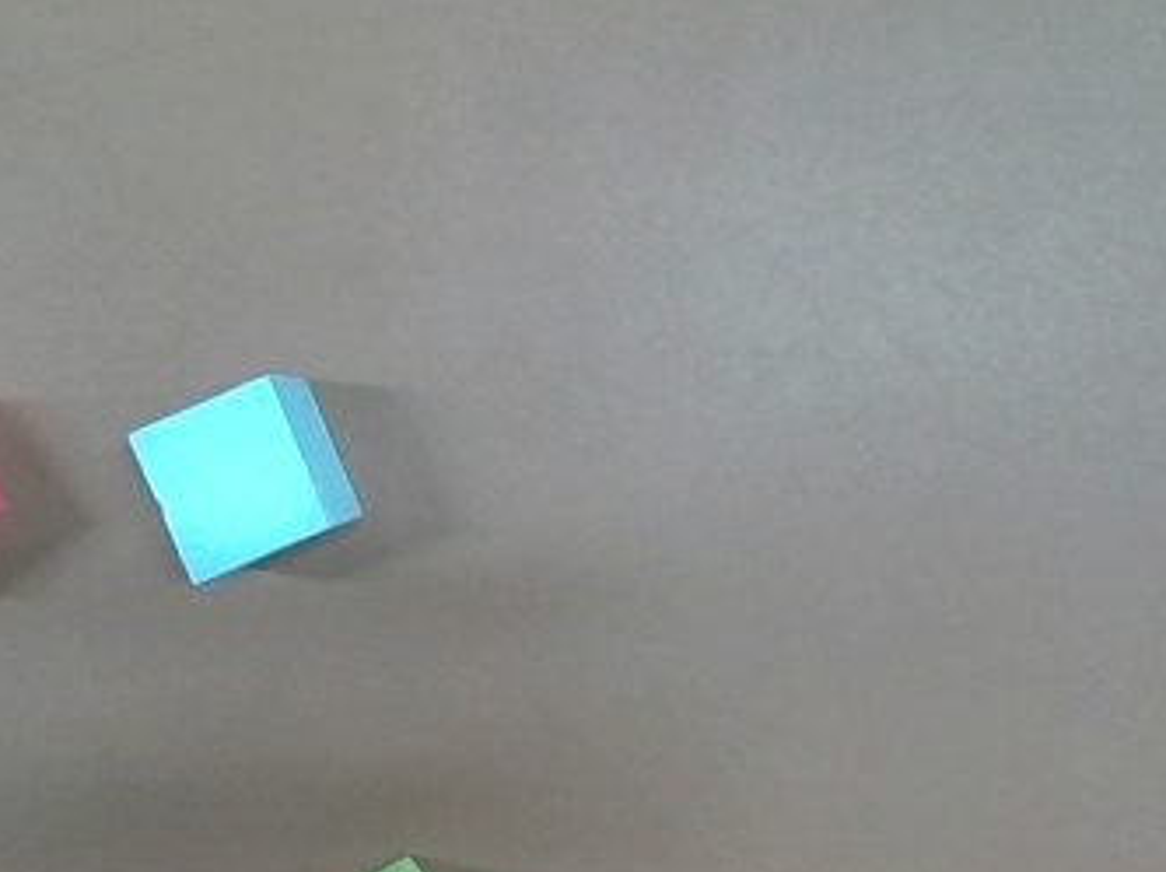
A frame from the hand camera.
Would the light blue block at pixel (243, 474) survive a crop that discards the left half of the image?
no
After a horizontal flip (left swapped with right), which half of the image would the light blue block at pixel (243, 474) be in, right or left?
right
